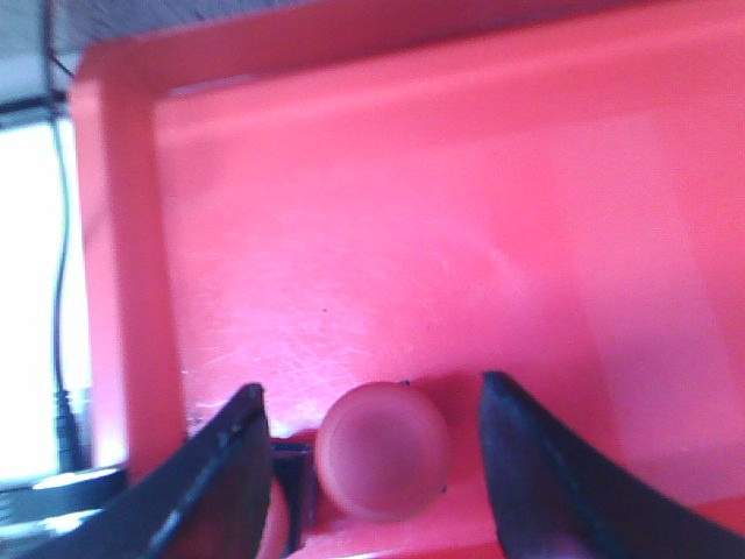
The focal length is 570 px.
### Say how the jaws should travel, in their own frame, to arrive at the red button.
Right by 0.1 cm; down by 3.3 cm; forward by 3.4 cm

